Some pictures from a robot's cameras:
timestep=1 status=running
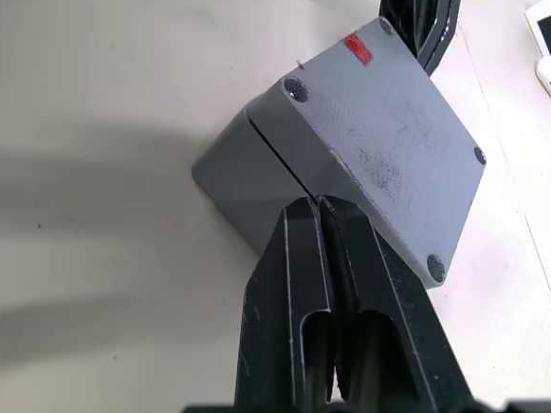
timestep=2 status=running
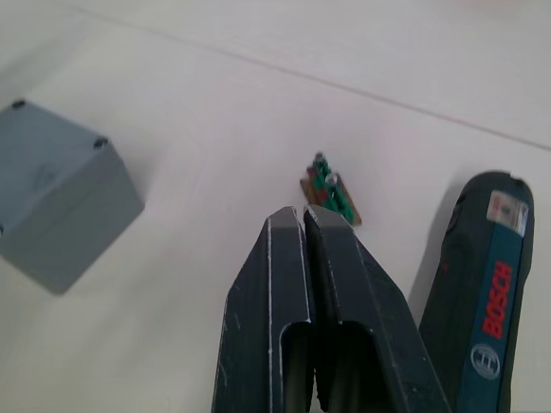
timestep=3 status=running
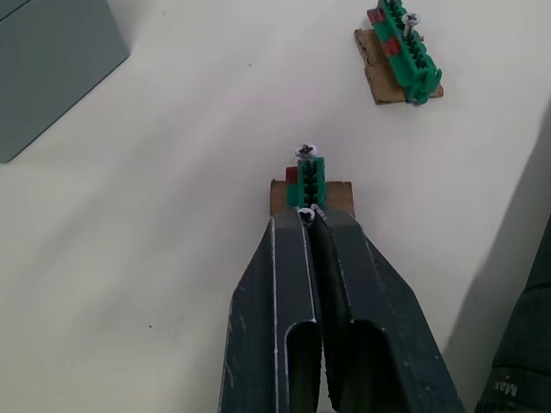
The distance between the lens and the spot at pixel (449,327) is 106 millimetres.
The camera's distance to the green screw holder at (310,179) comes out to 114 millimetres.
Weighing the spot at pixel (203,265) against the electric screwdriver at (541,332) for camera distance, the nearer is the electric screwdriver at (541,332).
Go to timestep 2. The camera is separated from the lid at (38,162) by 169 millimetres.
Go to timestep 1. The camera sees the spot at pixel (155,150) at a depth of 121 millimetres.
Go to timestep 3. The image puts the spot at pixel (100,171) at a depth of 130 millimetres.
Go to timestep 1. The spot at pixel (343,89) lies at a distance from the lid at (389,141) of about 21 millimetres.
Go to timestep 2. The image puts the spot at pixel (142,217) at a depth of 221 millimetres.
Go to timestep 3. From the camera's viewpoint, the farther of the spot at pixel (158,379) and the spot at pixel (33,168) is the spot at pixel (33,168).
